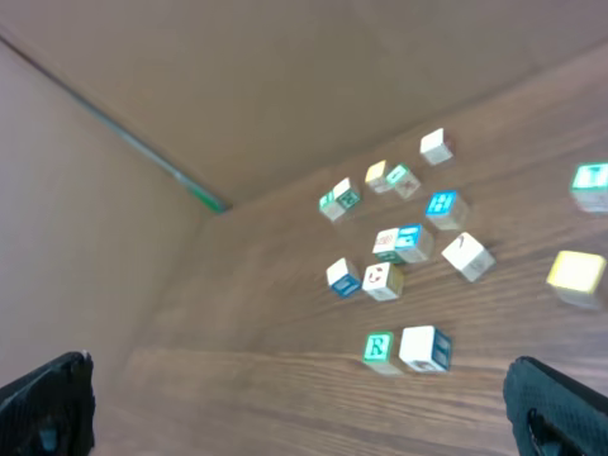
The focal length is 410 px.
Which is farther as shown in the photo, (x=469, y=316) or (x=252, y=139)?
(x=252, y=139)

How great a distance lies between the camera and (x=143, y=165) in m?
1.080

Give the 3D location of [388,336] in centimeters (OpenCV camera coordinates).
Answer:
(8.0, 10.3, 38.9)

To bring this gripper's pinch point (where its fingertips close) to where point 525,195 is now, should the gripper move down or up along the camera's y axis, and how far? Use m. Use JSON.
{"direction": "up", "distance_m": 0.067}

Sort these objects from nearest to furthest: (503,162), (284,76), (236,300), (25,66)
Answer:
(503,162) < (284,76) < (236,300) < (25,66)

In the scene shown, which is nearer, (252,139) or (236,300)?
(236,300)

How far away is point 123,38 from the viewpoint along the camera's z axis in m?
0.735

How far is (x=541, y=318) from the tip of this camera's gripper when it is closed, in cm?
29.9

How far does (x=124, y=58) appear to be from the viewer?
30.72 inches

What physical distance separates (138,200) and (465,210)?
2.813ft

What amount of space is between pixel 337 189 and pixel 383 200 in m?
0.080

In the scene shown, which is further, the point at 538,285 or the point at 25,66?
the point at 25,66

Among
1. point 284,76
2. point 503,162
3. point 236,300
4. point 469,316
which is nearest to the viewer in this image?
point 469,316

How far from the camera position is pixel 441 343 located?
358 mm

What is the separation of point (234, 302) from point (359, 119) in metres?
0.377

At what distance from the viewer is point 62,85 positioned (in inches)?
37.75

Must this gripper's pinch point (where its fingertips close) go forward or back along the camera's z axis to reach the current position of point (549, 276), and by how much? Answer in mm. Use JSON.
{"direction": "forward", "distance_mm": 214}

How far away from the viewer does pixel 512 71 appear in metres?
0.519

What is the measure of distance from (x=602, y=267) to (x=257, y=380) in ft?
1.345

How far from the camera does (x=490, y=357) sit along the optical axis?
0.335 m

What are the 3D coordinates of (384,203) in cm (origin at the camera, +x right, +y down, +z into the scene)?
(11.3, -3.5, 57.5)

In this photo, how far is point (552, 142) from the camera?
0.423 m

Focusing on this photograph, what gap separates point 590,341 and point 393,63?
42.9 cm

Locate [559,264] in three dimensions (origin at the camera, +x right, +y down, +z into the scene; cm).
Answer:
(19.4, 2.7, 30.7)

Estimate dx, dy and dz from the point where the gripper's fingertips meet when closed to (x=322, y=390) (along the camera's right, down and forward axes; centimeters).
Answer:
(1.9, 14.3, 35.2)

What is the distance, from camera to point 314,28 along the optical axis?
0.573 m

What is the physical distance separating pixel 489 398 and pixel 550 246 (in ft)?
0.466
